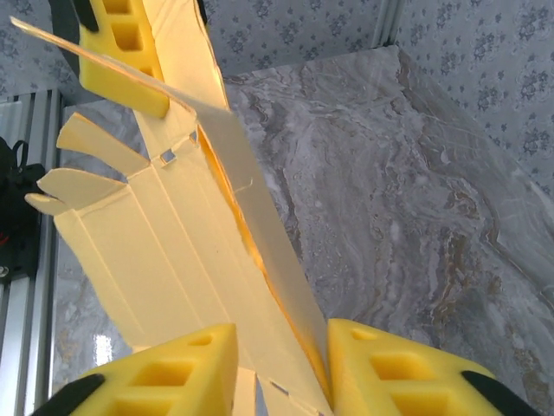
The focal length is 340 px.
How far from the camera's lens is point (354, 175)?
53.4cm

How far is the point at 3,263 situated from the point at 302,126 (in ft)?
1.58

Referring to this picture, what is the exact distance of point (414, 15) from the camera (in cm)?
71.3

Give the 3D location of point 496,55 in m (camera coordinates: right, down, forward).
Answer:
(0.364, -0.254, 0.558)

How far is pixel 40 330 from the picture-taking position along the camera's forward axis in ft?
1.29

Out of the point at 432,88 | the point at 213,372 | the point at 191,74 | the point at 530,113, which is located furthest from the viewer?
the point at 432,88

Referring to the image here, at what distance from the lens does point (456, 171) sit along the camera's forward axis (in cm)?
54.1

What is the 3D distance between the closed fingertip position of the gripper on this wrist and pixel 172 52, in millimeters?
107

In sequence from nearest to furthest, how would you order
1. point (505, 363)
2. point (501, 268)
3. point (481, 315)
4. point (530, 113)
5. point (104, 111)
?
point (505, 363), point (481, 315), point (501, 268), point (530, 113), point (104, 111)

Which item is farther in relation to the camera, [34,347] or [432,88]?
[432,88]

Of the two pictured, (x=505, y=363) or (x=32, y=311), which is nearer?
(x=505, y=363)

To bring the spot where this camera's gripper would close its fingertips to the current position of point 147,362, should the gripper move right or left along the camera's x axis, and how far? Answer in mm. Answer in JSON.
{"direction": "left", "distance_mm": 29}

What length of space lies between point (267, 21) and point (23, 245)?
0.60 m

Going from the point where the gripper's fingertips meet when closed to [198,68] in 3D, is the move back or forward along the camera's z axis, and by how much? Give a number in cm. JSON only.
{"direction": "forward", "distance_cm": 2.1}

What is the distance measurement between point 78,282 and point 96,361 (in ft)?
0.35

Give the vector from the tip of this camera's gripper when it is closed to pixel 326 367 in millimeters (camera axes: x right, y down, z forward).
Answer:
(13, 10, 2)

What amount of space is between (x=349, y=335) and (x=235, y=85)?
0.66 metres

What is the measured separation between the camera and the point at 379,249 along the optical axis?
18.02 inches

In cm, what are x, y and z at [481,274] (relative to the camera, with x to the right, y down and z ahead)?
(26.5, 8.6, 43.6)

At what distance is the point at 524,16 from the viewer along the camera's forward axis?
50.1cm

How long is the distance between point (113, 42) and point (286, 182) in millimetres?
406

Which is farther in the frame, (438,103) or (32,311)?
(438,103)

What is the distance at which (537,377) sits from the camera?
0.37 metres

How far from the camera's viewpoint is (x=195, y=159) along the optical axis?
14.9 cm

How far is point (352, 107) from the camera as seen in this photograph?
632 mm

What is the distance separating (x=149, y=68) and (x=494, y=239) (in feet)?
1.62

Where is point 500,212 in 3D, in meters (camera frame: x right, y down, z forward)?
(0.328, 0.006, 0.493)
